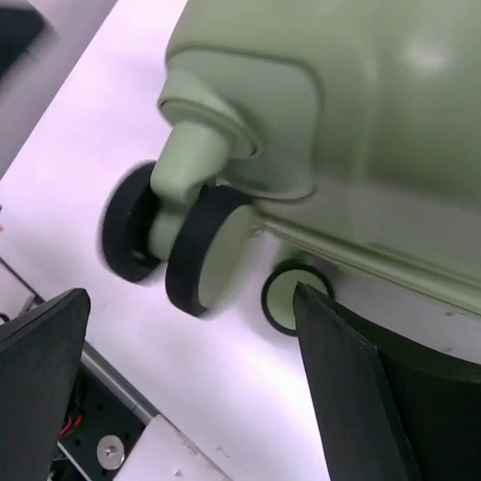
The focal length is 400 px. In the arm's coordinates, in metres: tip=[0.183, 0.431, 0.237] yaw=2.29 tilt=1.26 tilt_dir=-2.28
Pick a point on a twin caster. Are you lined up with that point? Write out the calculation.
Twin caster: at (202, 252)
Where the gripper would land if lowered vertically: (188, 294)
Offset right in the image ≈ 0.010 m
Offset up in the image ≈ 0.013 m
Image right, in the arm's axes = (cos(yaw), sin(yaw)) = (cos(2.29), sin(2.29)) = (-0.659, 0.752)
Image up, in the arm's axes = (-sin(yaw), cos(yaw)) = (-0.752, -0.659)
Move = offset right * image right + offset up * image up = 0.010 * (-0.659, 0.752) + 0.013 * (-0.752, -0.659) = (-0.016, -0.001) m
Goal = tip + move = (0.183, 0.431) + (-0.016, -0.001) = (0.167, 0.430) m
Length of the move = sqrt((-0.016)^2 + (-0.001)^2) = 0.016 m
Lined up (within 0.02 m)? 0.016 < 0.02, so yes
